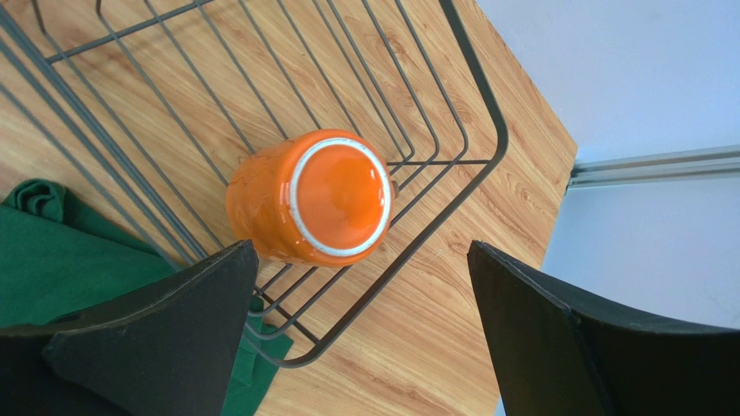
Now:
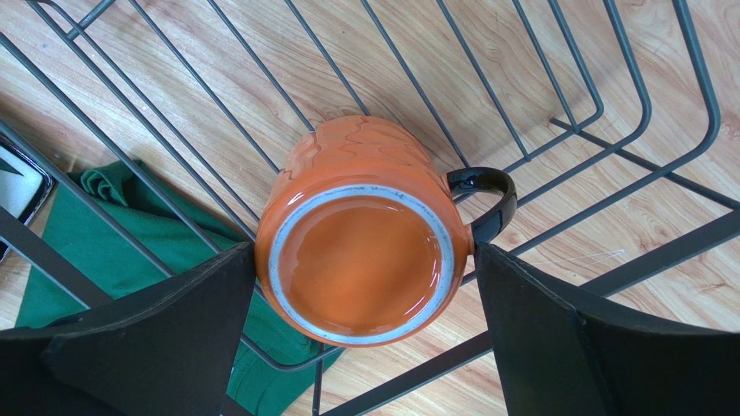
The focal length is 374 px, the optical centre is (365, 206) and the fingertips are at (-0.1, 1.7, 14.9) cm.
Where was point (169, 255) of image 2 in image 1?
[104, 278]
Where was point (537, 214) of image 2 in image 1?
[400, 233]
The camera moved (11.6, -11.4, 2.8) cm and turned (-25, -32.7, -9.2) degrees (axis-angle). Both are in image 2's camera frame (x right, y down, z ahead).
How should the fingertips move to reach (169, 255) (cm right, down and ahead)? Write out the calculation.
In image 1: (104, 278)
Lens distortion: small
With the camera's turn undone = (104, 278) rotated by (25, 32.7, 9.2) degrees = (355, 90)
Disparity in x = 355 − 169 = 186 px
Pixels from centre = 355 − 365 = -10 px
Depth = (focal length × move right − pixels from centre × move ahead) / disparity = (374 × 11.6 − (-10) × 2.8) / 186 = (4338.4 − (-28)) / 186 = 4366.4 / 186 = 23.5 cm
Right of the camera = (x − centre x) × depth / focal length = (169 − 365) × 23.5 / 374 = -12.3 cm
Down from the camera = (y − centre y) × depth / focal length = (255 − 206) × 23.5 / 374 = 3.1 cm
Offset = (right, down, depth) − fingertips = (-12.3, 3.1, 23.5) − (-0.1, 1.7, 14.9) = (-12.2, 1.4, 8.6) cm
Between the fingers? no
